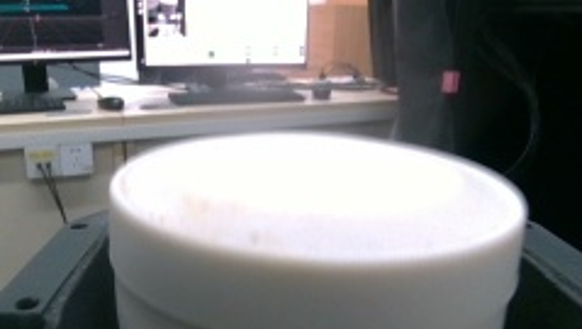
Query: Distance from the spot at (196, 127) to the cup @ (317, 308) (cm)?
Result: 150 centimetres
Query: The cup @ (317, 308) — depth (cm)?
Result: Somewhere near 6 centimetres.
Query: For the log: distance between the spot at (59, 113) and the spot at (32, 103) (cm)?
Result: ~14 centimetres
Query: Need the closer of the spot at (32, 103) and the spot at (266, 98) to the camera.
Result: Closer: the spot at (32, 103)
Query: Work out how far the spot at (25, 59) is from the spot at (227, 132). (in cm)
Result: Just about 66 centimetres.
